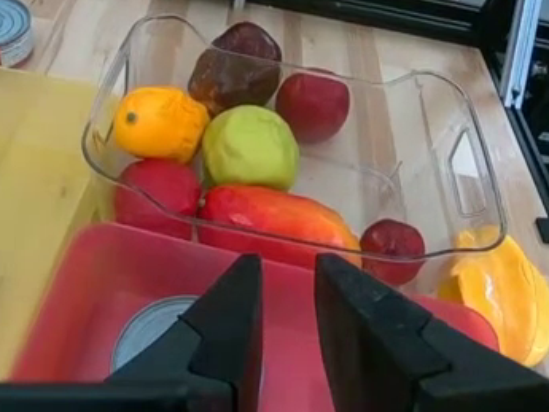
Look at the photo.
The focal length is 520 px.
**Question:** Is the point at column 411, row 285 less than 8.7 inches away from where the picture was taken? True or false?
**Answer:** false

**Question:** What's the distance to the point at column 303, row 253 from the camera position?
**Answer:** ~12.7 inches

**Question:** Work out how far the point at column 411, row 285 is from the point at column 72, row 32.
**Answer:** ~15.8 inches

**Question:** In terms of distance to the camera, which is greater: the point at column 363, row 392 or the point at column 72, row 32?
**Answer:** the point at column 72, row 32

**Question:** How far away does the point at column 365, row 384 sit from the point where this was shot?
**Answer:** ~3.0 inches

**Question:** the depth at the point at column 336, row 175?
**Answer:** ~18.0 inches

